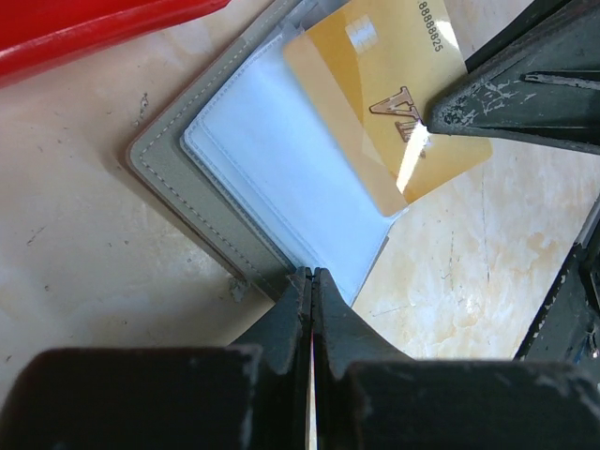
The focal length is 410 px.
Q1. which one closer to camera, the spot at (67, 261) or the spot at (360, 68)?
A1. The spot at (67, 261).

Q2. which one closer to camera, the spot at (280, 314) or the spot at (454, 122)?
A2. The spot at (280, 314).

Q3. Please tell me the depth of the spot at (212, 124) as seen from the camera.
A3. 13.0 cm.

Q4. I'd like to know the distance between the spot at (280, 314) and the spot at (454, 122).
A4. 10.0 cm.

Q5. What's the camera's distance to the spot at (371, 72)?
A5. 14.9 cm.

Q6. Camera-to-spot at (204, 222) range?
A6. 13.0 cm.

